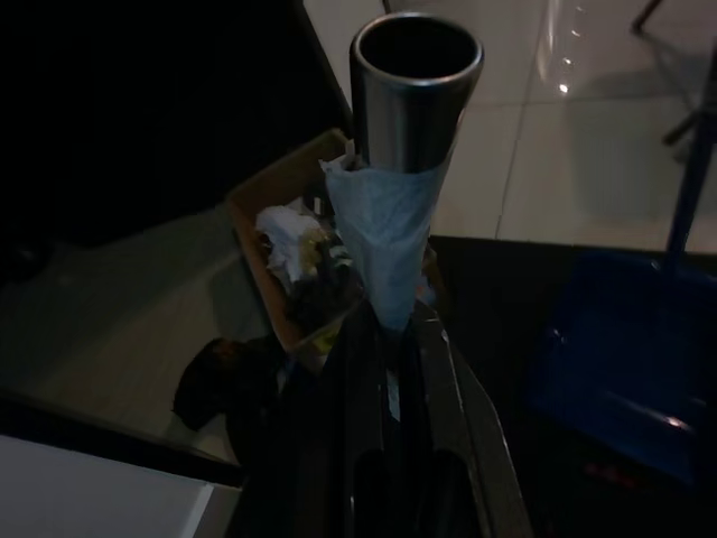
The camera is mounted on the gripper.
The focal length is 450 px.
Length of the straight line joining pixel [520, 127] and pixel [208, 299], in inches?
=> 28.6 inches
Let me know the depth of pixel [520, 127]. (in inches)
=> 35.7 inches
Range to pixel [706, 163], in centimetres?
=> 39.6 centimetres
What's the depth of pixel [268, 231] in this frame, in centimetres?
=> 81.3 centimetres
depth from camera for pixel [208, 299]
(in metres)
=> 0.912 metres
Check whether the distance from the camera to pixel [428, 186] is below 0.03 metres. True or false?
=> false
